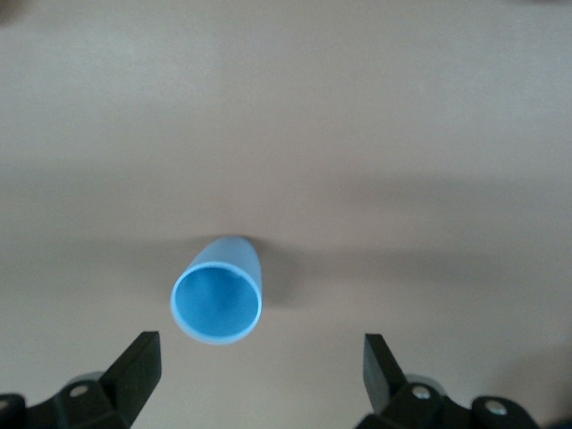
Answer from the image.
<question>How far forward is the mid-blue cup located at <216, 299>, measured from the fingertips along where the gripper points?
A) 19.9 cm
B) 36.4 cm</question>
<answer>A</answer>
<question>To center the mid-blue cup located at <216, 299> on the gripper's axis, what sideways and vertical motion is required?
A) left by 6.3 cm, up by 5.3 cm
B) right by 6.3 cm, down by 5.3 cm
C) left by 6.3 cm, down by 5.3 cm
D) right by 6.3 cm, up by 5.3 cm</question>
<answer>C</answer>
